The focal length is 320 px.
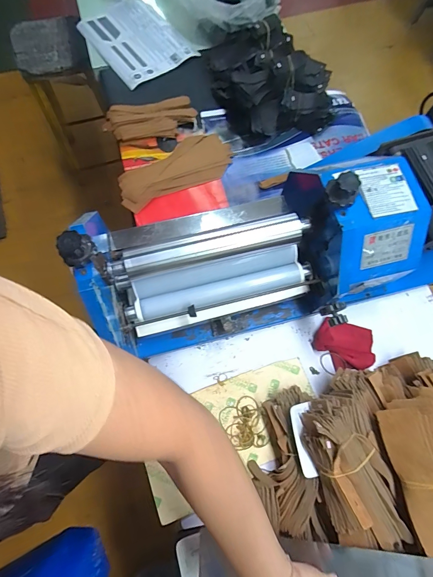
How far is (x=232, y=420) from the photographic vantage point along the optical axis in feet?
1.82

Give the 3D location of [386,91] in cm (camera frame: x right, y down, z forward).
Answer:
(104.0, -120.5, 192.8)

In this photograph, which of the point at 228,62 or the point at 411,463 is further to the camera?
the point at 228,62

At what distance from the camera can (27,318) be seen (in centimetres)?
16.6

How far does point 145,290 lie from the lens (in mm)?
502

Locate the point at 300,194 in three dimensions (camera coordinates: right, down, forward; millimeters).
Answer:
(156, -175, 588)

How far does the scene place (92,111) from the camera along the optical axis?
155.5cm

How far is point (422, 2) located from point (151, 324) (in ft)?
7.98

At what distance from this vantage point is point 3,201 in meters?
1.52

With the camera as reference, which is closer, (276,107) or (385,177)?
(385,177)

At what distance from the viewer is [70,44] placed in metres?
1.09

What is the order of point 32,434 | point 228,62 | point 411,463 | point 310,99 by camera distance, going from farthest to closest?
point 228,62 → point 310,99 → point 411,463 → point 32,434

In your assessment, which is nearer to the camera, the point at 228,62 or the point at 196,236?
the point at 196,236

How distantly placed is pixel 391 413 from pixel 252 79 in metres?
0.70

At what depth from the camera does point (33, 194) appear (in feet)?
5.06

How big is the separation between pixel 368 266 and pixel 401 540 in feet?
1.26

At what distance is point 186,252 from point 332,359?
0.35 metres

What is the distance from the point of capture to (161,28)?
837 millimetres

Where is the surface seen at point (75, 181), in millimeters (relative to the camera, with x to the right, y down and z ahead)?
(-679, -515, 1522)

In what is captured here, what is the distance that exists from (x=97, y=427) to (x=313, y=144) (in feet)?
2.45

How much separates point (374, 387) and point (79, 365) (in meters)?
0.47

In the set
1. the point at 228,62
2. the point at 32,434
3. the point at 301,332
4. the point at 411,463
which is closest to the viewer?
the point at 32,434

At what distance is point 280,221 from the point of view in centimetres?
47.5
